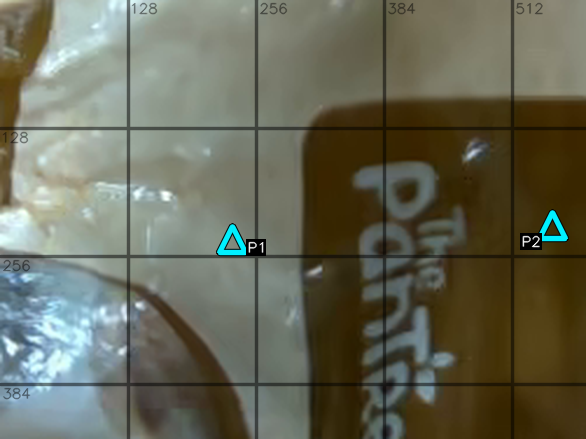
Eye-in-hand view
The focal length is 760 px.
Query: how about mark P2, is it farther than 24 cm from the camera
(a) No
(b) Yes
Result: (a)
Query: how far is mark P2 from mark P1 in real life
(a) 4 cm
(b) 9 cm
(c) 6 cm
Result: (c)
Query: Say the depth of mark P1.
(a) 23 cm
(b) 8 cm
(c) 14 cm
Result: (c)
